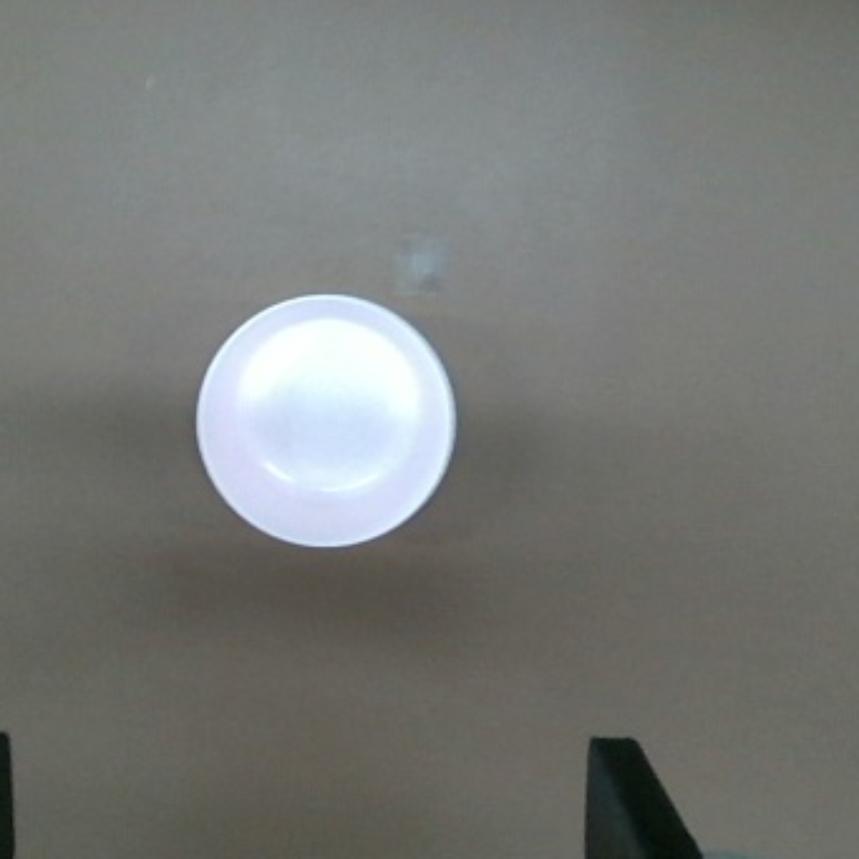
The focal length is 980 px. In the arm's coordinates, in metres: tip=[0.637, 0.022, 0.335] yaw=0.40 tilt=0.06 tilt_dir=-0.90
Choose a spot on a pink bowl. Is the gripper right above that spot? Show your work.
Pink bowl: at (321, 424)
Where the gripper would land: (336, 414)
Offset right in the picture ~ -0.008 m
Offset up in the picture ~ -0.005 m
Picture right, in the arm's axes = (cos(yaw), sin(yaw)) = (cos(0.40), sin(0.40)) = (0.921, 0.389)
Picture up, in the arm's axes = (-sin(yaw), cos(yaw)) = (-0.389, 0.921)
Move = offset right * picture right + offset up * picture up = -0.008 * (0.921, 0.389) + (-0.005) * (-0.389, 0.921) = (-0.005, -0.008) m
Target = tip + move = (0.637, 0.022) + (-0.005, -0.008) = (0.632, 0.014) m
Length of the move = sqrt((-0.005)**2 + (-0.008)**2) = 0.009 m
Lined up (within 0.02 m)? 0.009 < 0.02, so yes
